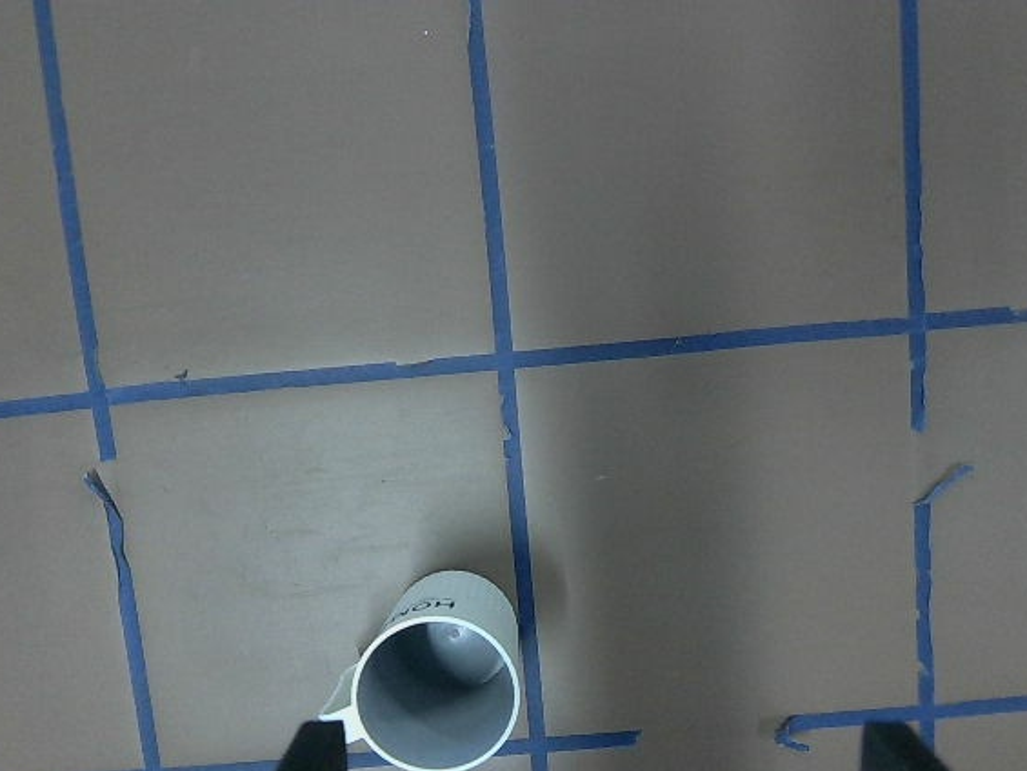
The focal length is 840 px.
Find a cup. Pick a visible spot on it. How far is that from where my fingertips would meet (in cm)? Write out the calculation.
Where the fingertips would meet: pixel (597, 742), depth ≈ 16.0 cm
Cup: pixel (428, 695), depth ≈ 49.9 cm
Ahead = object depth − fingertip depth = 49.9 − 16.0 = 33.9 cm
Right of the fingertips ≈ -7.4 cm
Down from the fingertips ≈ 9.4 cm
Total distance = √(ahead² + right² + down²) = √(33.9² + (-7.4)² + 9.4²) = 35.9 cm
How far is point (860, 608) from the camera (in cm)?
51.0
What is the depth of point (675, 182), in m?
0.478
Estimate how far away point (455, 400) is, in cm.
49.4
